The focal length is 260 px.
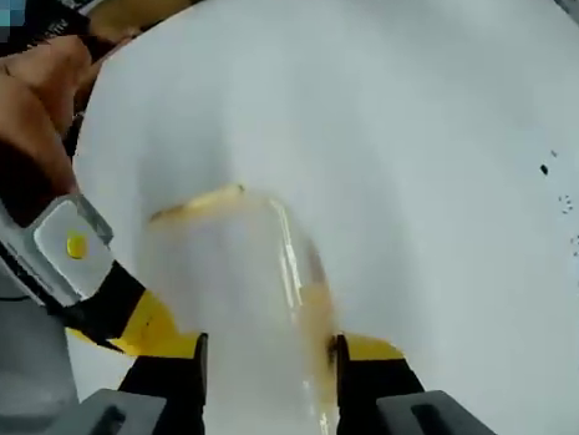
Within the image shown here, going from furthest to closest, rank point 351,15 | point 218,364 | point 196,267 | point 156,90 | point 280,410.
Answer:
point 156,90 → point 351,15 → point 196,267 → point 218,364 → point 280,410

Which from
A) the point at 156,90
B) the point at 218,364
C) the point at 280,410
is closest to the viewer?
the point at 280,410

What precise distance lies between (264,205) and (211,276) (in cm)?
7.4

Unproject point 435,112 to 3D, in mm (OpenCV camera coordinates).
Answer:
(138, -97, 206)

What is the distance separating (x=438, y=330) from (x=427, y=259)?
55mm

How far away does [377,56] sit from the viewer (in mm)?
237

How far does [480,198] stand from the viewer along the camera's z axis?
0.178 m

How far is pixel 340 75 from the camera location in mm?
238

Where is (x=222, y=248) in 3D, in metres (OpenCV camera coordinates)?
(-0.056, 0.026, 0.213)

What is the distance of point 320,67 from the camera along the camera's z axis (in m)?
0.246

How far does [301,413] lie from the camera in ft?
0.534

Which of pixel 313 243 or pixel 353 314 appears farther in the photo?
pixel 313 243

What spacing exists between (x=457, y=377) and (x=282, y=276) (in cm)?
16.7

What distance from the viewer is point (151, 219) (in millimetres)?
238

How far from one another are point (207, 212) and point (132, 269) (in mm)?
102

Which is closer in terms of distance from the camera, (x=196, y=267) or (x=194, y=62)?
(x=196, y=267)

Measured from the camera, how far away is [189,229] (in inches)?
8.86

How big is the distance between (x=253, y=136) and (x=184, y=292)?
0.155m

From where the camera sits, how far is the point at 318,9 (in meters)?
0.282

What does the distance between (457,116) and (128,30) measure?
0.889m

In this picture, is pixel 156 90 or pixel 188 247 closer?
pixel 188 247

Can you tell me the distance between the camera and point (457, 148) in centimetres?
19.3

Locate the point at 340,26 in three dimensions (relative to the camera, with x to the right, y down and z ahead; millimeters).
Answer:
(69, -236, 262)
